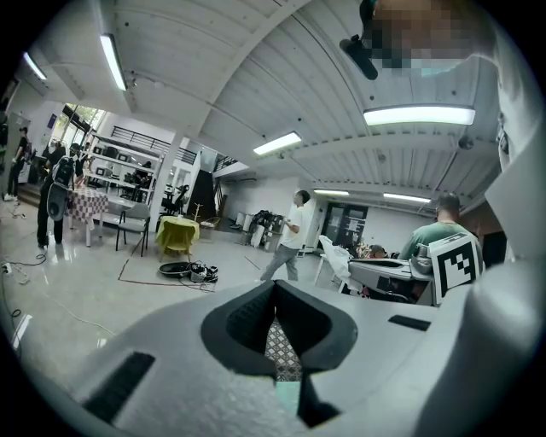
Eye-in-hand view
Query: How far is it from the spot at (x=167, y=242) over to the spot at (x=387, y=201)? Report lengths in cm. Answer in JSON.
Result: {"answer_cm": 571}
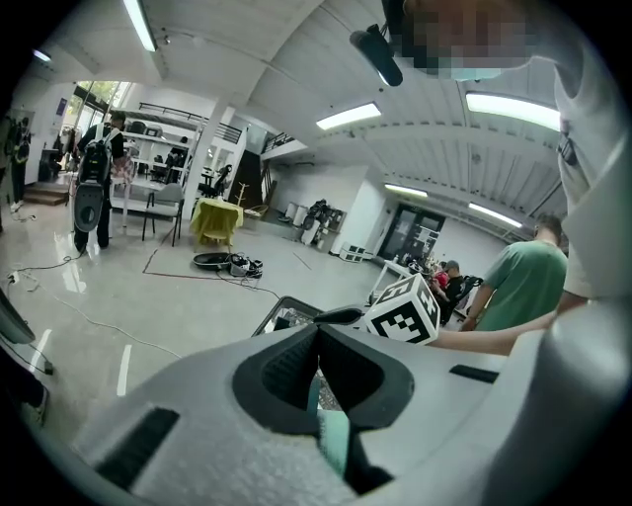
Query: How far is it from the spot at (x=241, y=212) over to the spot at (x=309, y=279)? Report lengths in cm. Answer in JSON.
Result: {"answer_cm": 141}
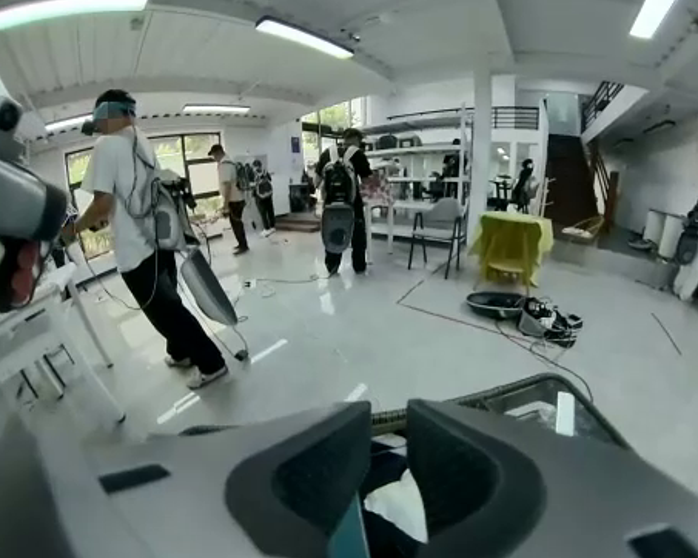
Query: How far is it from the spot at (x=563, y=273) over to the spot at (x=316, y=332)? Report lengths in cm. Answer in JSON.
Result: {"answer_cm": 281}
